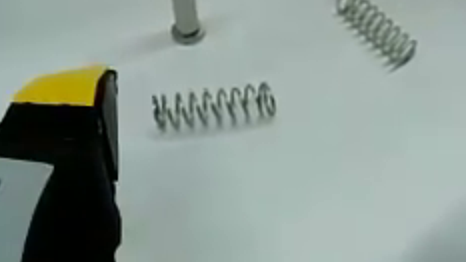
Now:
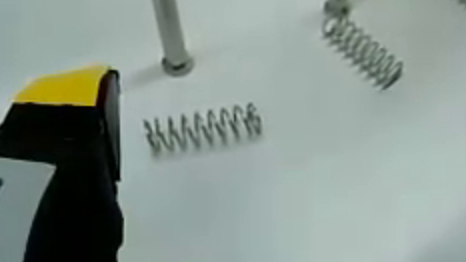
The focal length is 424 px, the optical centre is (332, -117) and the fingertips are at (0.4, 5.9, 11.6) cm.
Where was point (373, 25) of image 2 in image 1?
[387, 4]
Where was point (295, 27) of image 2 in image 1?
[310, 2]
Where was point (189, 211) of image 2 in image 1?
[193, 192]
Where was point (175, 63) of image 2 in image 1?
[185, 31]
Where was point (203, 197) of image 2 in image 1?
[208, 180]
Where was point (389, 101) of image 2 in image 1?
[398, 84]
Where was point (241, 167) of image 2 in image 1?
[249, 149]
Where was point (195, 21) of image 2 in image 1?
out of view
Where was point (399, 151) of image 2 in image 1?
[409, 132]
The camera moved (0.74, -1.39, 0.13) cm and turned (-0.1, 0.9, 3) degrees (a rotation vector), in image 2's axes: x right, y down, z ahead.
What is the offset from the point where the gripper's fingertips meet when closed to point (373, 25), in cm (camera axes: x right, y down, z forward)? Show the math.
Same point in image 1: (387, 4)
Lens distortion: small
With the camera's turn undone = (387, 4) rotated by (0.1, -0.9, -3) degrees = (386, 0)
Disparity in y = 0 - 25 = -25 px
Pixels from centre = 0 - (-117) = 117 px
Depth = (focal length * move down - pixels from centre * move ahead) / disparity = (424 * (-1.39) - 117 * 0.13) / (-25) = (-589.36 - 15.21) / (-25) = -604.57 / (-25) = 24.2 cm
Right of the camera: about 2.4 cm
Down from the camera: about 8.4 cm
Offset = (right, down, depth) - fingertips = (2.4, 8.4, 24.2) - (0.4, 5.9, 11.6) = (2.0, 2.5, 12.6) cm
Would closing now pinch that exact spot? no
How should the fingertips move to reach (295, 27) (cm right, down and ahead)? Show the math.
Same point in image 1: (310, 2)
Lens distortion: too large to triangulate
Estimated depth: about 23.7 cm
Right of the camera: about -2.2 cm
Down from the camera: about 8.4 cm
Offset = (right, down, depth) - fingertips = (-2.2, 8.4, 23.7) - (0.4, 5.9, 11.6) = (-2.6, 2.5, 12.1) cm
Would closing now pinch that exact spot? no
